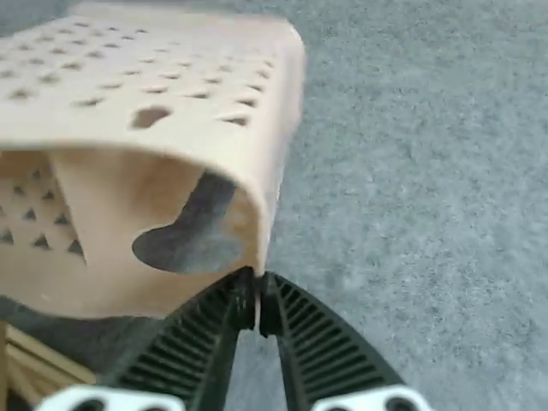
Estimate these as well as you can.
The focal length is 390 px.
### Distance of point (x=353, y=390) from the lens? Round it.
8 centimetres

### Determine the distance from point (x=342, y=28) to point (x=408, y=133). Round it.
12 centimetres

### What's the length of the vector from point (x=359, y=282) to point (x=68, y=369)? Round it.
16 centimetres

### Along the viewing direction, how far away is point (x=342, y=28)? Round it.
34 centimetres

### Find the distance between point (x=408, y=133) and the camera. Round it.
29 centimetres

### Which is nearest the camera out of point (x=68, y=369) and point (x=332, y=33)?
point (x=68, y=369)

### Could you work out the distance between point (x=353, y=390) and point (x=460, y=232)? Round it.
20 centimetres

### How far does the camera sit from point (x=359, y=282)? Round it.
23 centimetres

